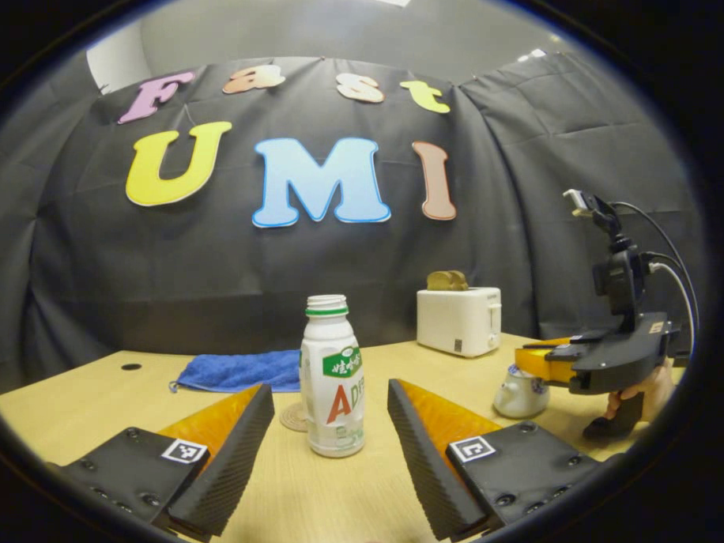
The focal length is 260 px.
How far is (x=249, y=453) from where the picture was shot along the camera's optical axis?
7.8 cm

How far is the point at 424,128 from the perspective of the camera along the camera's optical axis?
828mm

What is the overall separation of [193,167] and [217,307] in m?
0.46

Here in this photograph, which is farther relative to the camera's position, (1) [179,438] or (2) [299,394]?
(2) [299,394]

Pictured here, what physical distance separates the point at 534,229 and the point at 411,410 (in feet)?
3.32

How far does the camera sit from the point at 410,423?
0.09m

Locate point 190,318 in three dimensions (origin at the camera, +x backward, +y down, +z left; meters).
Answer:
(-0.566, 0.145, 0.459)

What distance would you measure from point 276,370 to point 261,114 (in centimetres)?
85.1

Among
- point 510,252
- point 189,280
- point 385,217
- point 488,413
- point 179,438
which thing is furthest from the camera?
point 510,252

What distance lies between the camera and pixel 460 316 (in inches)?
21.98

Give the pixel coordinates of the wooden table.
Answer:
(81, 414)

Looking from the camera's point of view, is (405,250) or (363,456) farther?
(405,250)

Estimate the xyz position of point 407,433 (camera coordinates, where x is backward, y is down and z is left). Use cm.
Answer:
(-9.3, 8.3, -2.4)

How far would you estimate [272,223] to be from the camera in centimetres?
62.4

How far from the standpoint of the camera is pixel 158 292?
538 millimetres

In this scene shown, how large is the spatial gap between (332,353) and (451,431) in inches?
5.53

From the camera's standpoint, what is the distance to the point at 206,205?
0.57 meters

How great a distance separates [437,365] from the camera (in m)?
0.52
